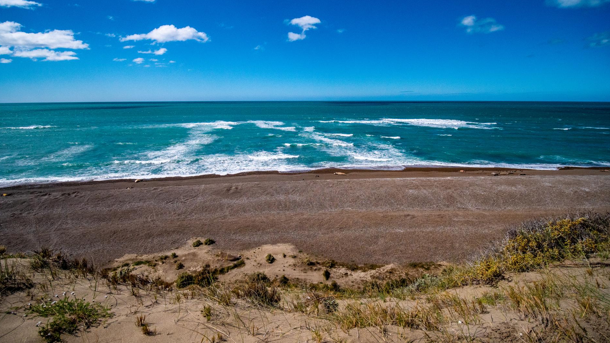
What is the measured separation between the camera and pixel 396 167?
2014cm

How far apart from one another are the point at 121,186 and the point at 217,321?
1521 cm

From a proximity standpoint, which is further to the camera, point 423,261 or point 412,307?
point 423,261

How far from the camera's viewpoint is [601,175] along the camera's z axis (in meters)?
17.2

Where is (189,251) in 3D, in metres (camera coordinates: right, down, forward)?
(-4.04, 2.77, 8.85)

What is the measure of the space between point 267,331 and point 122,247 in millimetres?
7976

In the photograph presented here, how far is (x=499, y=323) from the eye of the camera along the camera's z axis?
11.8 ft

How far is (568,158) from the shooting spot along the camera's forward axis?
23.3 metres

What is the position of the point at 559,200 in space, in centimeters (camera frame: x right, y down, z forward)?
(1241, 142, 1257)

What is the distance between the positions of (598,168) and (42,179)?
4010 cm

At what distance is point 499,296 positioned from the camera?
426 cm

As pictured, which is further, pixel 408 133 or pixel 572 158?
pixel 408 133

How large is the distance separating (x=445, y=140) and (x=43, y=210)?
118 feet

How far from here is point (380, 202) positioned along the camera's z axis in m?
12.7

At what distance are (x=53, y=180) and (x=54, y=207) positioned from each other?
637 cm

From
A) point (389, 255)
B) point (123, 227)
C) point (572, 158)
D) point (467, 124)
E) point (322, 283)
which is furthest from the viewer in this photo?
point (467, 124)

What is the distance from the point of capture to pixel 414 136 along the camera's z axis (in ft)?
115

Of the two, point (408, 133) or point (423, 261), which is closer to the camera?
point (423, 261)

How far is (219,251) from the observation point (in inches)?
346

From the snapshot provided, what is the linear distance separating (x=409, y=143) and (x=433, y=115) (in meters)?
50.4

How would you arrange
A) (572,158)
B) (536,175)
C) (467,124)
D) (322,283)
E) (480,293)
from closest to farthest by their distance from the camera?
(480,293)
(322,283)
(536,175)
(572,158)
(467,124)

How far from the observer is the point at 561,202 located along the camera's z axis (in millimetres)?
12347

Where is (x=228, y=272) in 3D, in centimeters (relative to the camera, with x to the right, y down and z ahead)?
(-231, 303, 764)
